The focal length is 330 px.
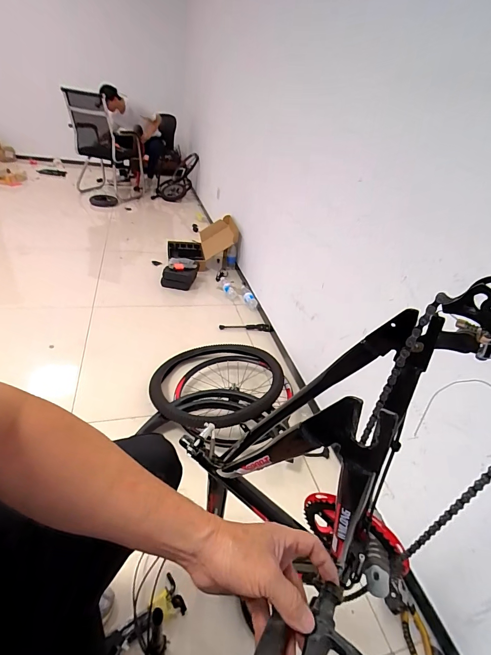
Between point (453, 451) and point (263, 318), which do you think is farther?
point (263, 318)

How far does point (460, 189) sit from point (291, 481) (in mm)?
974

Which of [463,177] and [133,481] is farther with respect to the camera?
[463,177]

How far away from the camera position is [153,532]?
12.62 inches

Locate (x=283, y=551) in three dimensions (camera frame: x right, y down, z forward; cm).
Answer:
(4.1, 23.8, 35.1)

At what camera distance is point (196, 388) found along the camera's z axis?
1.344 m

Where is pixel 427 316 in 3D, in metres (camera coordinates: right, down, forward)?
(0.161, -0.010, 0.291)

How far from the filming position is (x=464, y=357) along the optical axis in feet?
2.173

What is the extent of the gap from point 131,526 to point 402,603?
88.1 centimetres

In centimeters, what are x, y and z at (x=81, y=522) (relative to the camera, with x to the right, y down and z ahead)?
(-15.5, 18.4, 31.2)

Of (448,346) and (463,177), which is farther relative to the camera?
(463,177)

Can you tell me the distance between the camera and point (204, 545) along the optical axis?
323 millimetres

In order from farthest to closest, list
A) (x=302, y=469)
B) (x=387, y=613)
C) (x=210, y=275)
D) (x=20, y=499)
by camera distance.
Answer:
(x=210, y=275), (x=302, y=469), (x=387, y=613), (x=20, y=499)

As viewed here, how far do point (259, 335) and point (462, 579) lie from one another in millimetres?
1234

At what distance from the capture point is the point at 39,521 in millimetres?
309

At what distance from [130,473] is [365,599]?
845mm

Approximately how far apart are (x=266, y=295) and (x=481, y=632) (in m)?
1.683

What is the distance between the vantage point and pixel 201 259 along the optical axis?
2.210 metres

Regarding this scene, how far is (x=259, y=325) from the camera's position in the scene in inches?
71.04

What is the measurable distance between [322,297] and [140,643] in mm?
1128

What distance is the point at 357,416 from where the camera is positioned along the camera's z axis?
223mm

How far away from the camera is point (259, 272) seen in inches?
85.29

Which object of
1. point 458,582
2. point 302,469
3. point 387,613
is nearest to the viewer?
point 458,582
